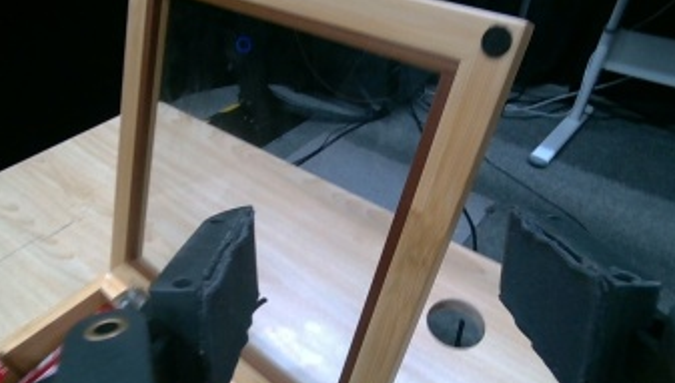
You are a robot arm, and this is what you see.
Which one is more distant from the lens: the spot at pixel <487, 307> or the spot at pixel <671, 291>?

The spot at pixel <671, 291>.

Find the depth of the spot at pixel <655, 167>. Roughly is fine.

154 cm.

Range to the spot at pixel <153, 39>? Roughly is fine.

26 cm.

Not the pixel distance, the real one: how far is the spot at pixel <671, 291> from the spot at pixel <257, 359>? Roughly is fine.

131 cm.

